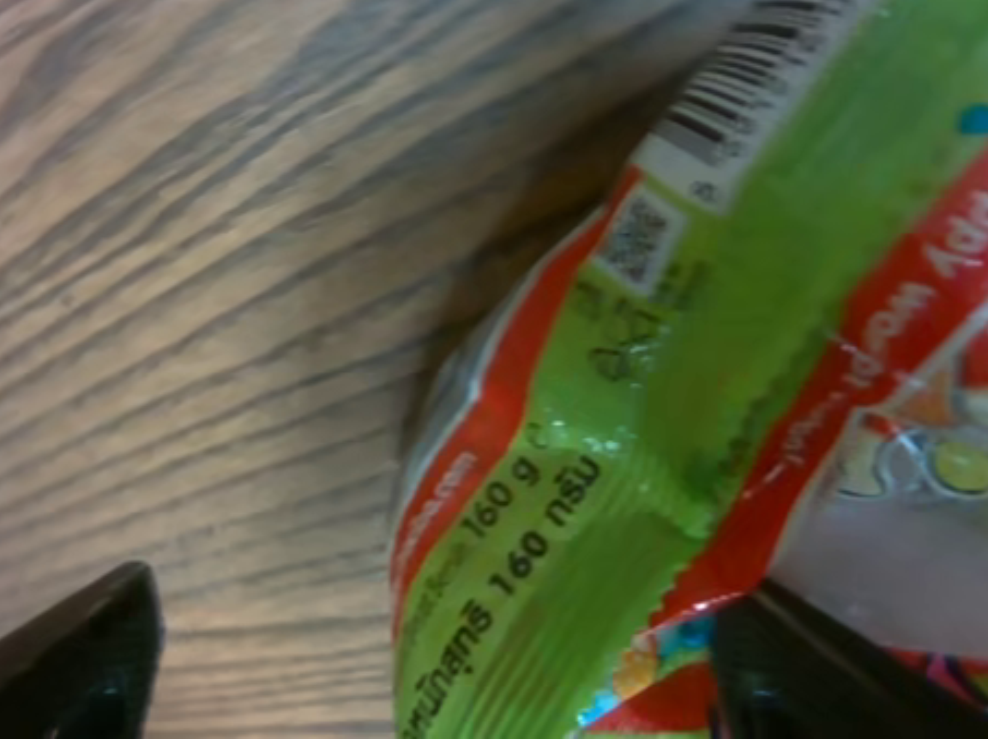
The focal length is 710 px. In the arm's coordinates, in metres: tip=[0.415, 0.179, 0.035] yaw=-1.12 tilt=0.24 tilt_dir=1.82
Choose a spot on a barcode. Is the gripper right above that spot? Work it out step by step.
Barcode: at (746, 92)
Going straight down, the gripper lands at: (441, 568)
Error right in the image ≈ 0.034 m
Error up in the image ≈ 0.065 m
Image right, in the arm's axes = (cos(yaw), sin(yaw)) = (cos(-1.12), sin(-1.12)) = (0.436, -0.900)
Image up, in the arm's axes = (-sin(yaw), cos(yaw)) = (0.900, 0.436)
Move = error right × image right + error up × image up = 0.034 × (0.436, -0.900) + 0.065 × (0.900, 0.436) = (0.073, -0.002) m
New position = tip + move = (0.415, 0.179) + (0.073, -0.002) = (0.488, 0.177) m
Length of the move = √(0.073² + (-0.002)²) = 0.073 m
Lined up (within 0.02 m)? 0.073 ≥ 0.02, so no
